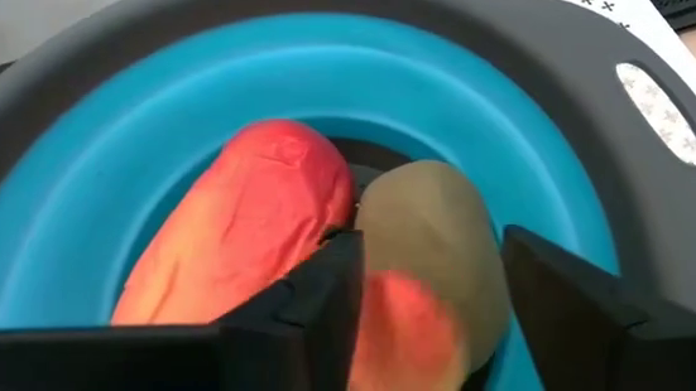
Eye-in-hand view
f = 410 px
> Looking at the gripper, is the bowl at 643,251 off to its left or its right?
right
